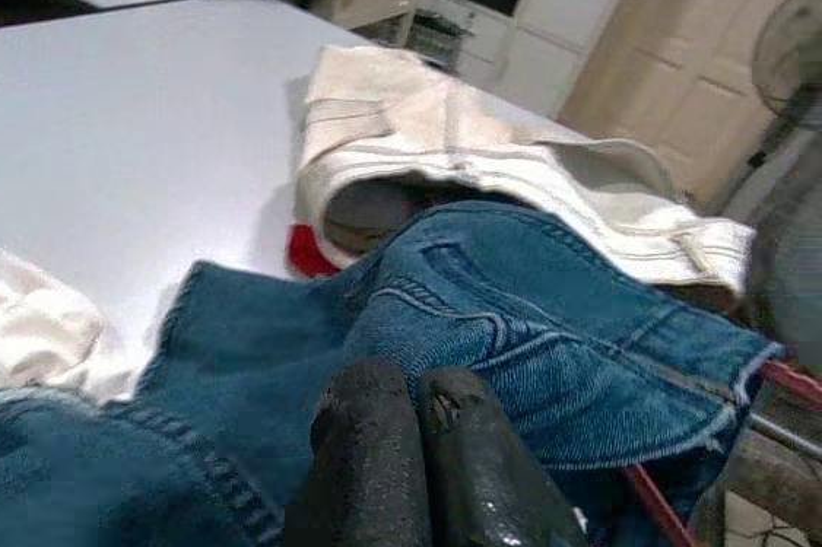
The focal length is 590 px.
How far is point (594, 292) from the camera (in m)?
0.20
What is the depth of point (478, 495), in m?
0.06
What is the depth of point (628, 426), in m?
0.12
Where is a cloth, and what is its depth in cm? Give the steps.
Pixel: (386, 115)
Edges: (303, 152), (670, 178)
Apparent span = sqrt((670 - 303)^2 + (178 - 152)^2) = 368 px
Actual span ≈ 31.0 cm
Depth = focal length * actual span / apparent span = 590 * 31.0 / 368 = 49.7 cm
